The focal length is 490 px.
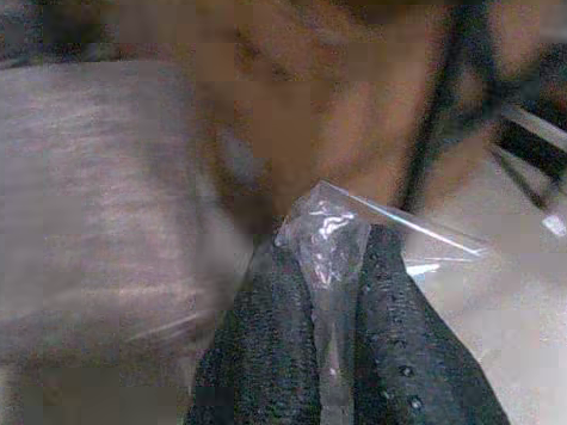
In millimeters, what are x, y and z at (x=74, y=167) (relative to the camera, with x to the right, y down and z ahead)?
(-190, -41, 444)

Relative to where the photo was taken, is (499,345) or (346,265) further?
(499,345)

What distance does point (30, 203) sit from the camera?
0.417 metres

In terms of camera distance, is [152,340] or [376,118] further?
[376,118]

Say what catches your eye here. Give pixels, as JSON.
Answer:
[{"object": "clear plastic wrapper", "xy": [350, 241]}]

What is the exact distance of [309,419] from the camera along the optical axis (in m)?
0.061

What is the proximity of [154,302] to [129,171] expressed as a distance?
0.447 feet

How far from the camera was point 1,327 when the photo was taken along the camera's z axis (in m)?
0.354

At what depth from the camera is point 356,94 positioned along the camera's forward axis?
0.550 m

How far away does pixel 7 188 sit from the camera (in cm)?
43.0

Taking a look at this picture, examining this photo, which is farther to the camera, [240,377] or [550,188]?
[550,188]

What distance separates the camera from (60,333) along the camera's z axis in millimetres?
358

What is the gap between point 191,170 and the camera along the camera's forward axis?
0.441 m

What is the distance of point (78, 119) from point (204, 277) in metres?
0.230

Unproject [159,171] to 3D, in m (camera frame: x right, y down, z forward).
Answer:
(-0.111, -0.037, 0.438)

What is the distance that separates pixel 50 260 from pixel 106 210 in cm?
6.0

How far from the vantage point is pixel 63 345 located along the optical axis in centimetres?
36.2

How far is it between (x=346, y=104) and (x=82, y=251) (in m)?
0.330
